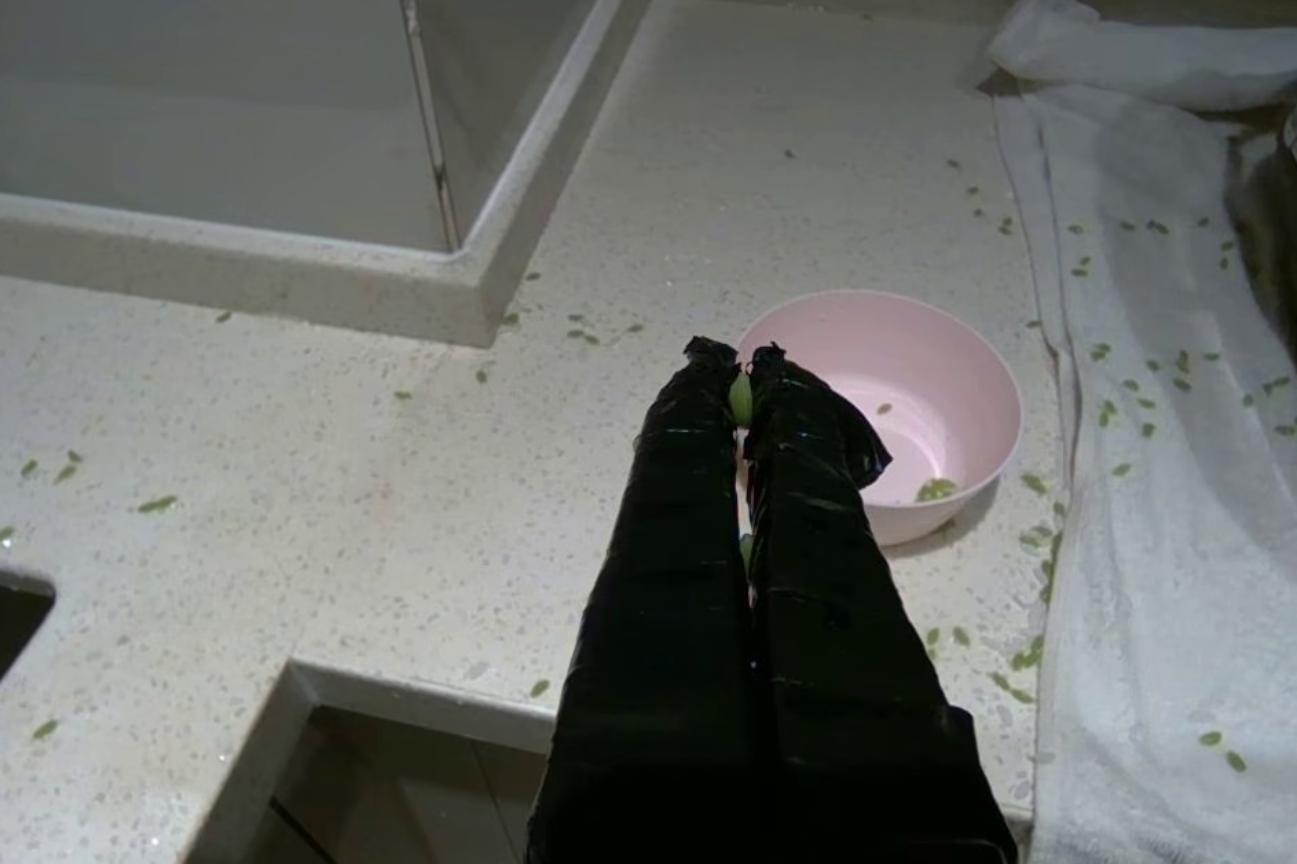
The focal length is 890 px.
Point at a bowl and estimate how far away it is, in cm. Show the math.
Position in the image: (934, 376)
Edges: (822, 292), (974, 496)
Size in the image = sqrt((974 - 822)**2 + (496 - 292)**2) = 254 px
Physical size ~ 11.4 cm
Depth = focal length * physical size / size in the image = 890 * 11.4 / 254 = 39.9 cm
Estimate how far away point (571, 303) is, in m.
0.47
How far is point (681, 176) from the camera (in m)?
0.55
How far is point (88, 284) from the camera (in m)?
0.47
